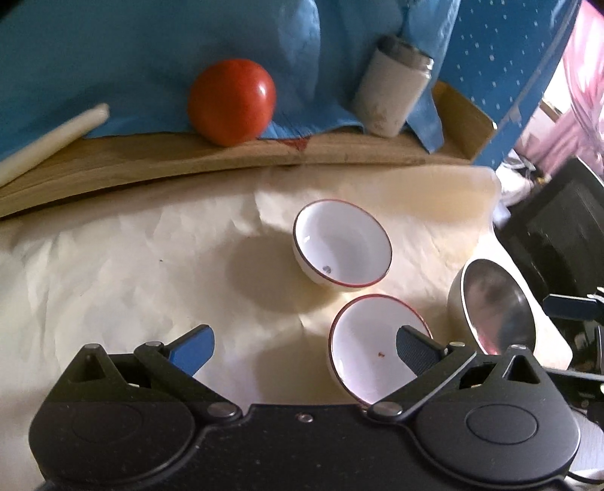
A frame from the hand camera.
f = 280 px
Of the two, the surface at x=456, y=199 and the surface at x=282, y=109, which one is farther back? Answer: The surface at x=456, y=199 is more distant.
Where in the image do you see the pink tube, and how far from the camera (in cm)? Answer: This photo doesn't show any pink tube.
Which is closer to the camera if you compare the surface at x=220, y=313 and the steel bowl? Answer: Going with the surface at x=220, y=313.
Locate the paper-covered table with one point. Answer: x=113, y=272
